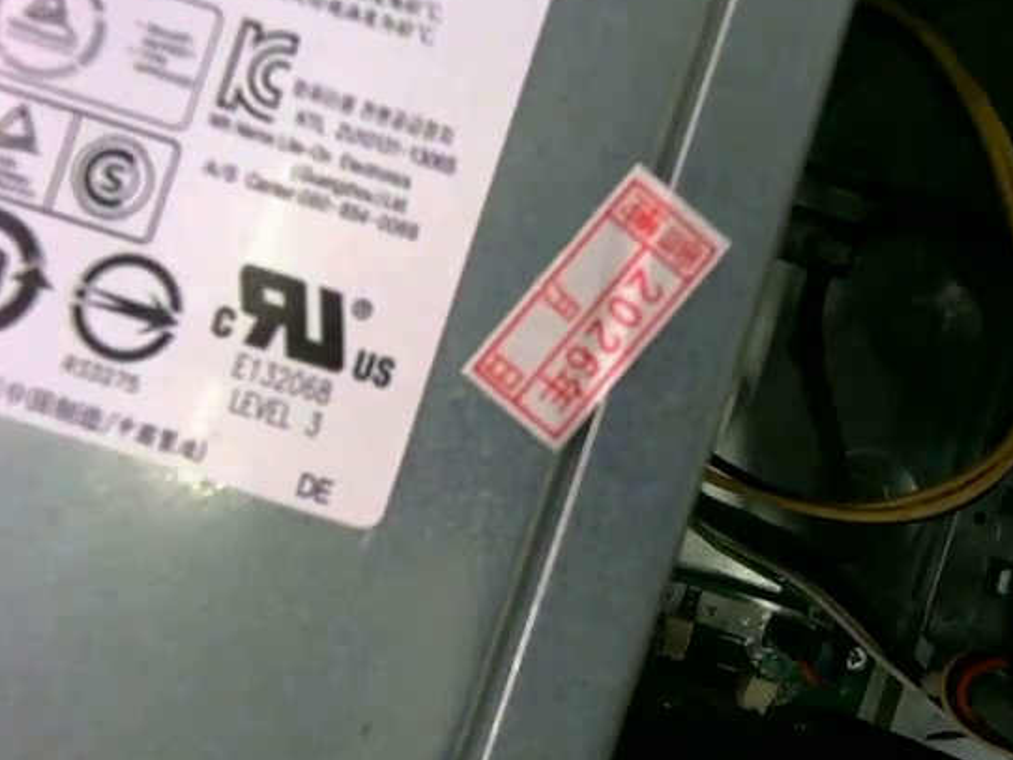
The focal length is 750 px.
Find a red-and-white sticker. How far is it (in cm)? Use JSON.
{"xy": [596, 334], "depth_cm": 4.1}
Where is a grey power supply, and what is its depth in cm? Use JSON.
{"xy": [251, 648], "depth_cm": 4.0}
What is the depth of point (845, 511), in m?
0.142
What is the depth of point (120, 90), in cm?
4.0
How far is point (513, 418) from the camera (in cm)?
4.1
